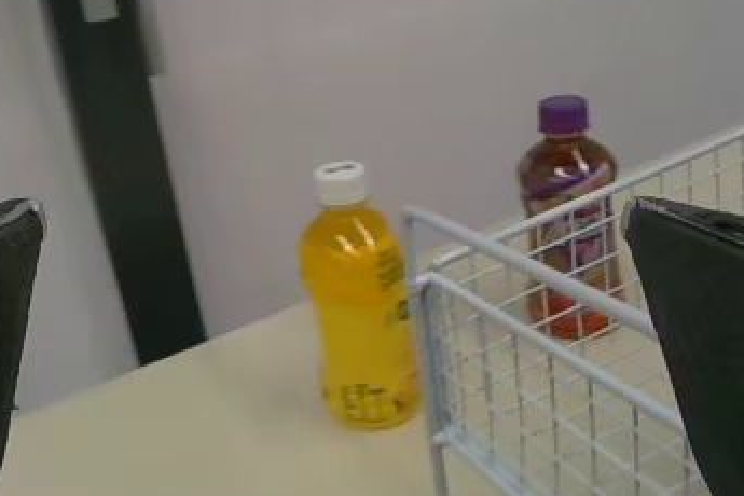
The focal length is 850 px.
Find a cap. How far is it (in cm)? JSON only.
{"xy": [339, 184], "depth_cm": 46.7}
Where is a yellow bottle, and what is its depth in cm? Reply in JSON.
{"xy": [350, 251], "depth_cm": 46.5}
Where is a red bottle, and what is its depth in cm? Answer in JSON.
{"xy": [570, 164], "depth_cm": 51.1}
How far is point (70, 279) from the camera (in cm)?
71.4
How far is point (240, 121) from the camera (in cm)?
73.7
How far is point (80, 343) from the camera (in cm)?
72.9
